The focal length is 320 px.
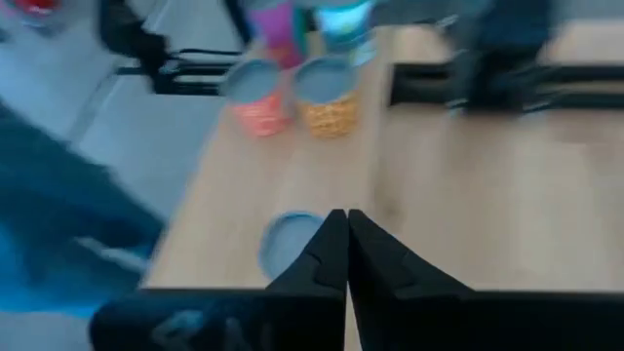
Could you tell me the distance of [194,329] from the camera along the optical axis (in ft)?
0.113

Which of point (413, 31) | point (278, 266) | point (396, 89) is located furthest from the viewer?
point (413, 31)

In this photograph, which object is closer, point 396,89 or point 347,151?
point 347,151

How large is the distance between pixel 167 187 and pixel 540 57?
63.14 inches

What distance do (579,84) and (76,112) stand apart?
2.572 metres

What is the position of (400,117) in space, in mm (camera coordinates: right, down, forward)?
(146, -93, 514)

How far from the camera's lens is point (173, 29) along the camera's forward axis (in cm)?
233.4

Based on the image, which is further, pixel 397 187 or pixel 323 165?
pixel 397 187

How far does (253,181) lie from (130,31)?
0.424m

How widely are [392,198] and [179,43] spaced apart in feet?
7.479

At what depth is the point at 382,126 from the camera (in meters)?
0.513

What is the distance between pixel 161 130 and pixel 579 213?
1.921 m

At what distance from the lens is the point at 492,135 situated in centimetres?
46.4

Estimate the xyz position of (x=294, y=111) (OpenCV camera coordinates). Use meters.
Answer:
(-0.018, -0.072, 0.366)

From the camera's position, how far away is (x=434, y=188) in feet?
1.454

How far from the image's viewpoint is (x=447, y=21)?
0.566 metres

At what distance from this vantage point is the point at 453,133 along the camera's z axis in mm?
479

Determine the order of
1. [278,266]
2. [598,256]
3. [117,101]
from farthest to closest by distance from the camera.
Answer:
[117,101]
[598,256]
[278,266]

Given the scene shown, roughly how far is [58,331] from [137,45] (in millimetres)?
1330

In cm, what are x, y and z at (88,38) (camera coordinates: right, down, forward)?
(-184.5, -112.6, 259.2)

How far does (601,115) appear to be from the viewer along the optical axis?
0.442 meters

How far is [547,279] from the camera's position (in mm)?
360

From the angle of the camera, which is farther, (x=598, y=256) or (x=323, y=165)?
(x=598, y=256)
